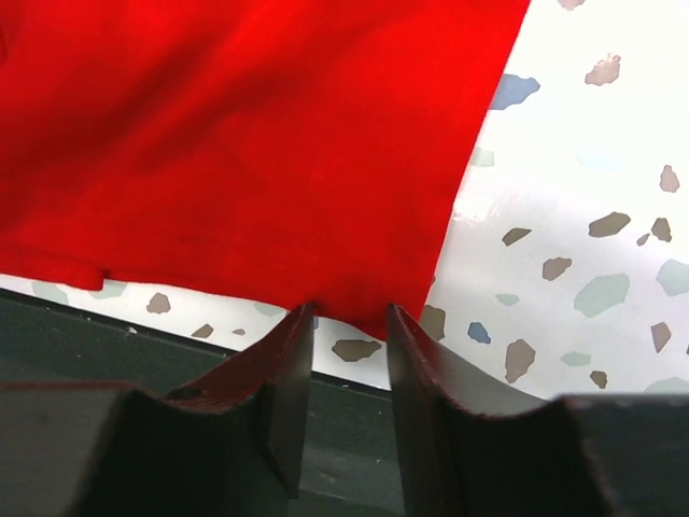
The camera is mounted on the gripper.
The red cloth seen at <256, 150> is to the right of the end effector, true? no
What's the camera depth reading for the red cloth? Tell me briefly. The depth of the red cloth is 0.143m.
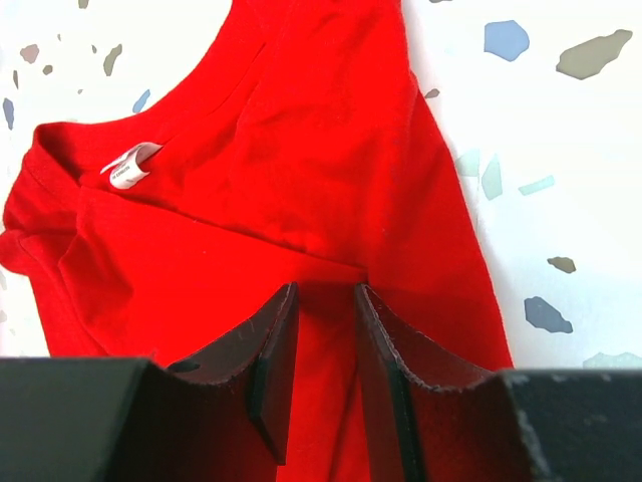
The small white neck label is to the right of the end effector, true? no
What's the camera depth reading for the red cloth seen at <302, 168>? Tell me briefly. The depth of the red cloth is 0.153m.
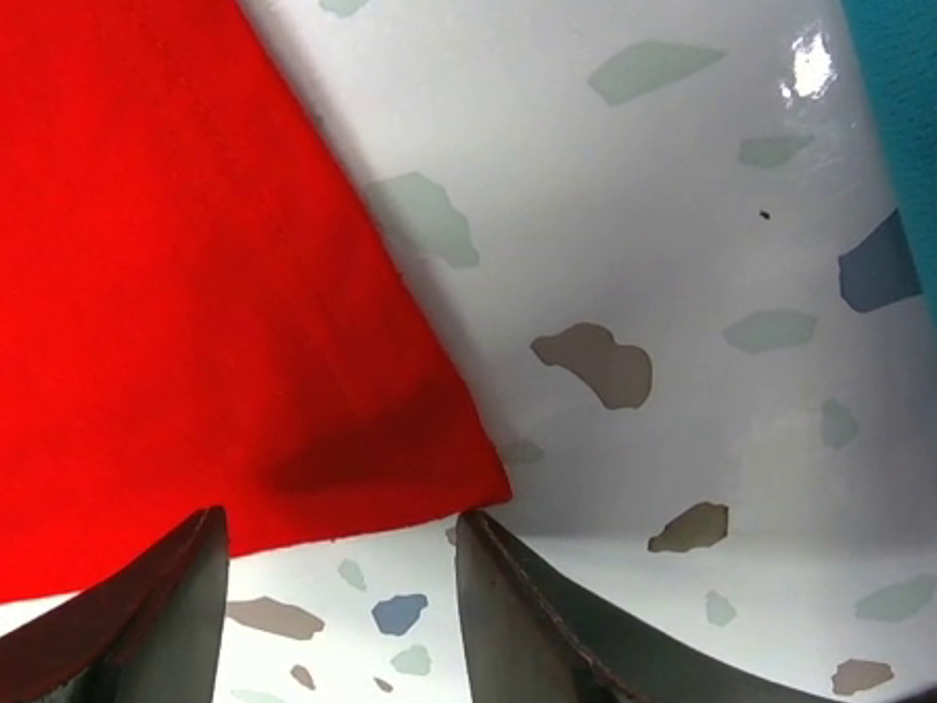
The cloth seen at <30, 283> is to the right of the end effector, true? no
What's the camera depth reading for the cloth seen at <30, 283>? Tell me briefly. The depth of the cloth seen at <30, 283> is 0.148m.
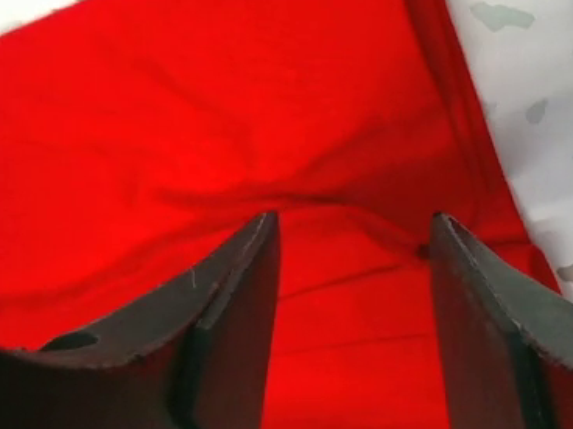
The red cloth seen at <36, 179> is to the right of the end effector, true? no
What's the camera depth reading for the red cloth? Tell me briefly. The depth of the red cloth is 0.273m.
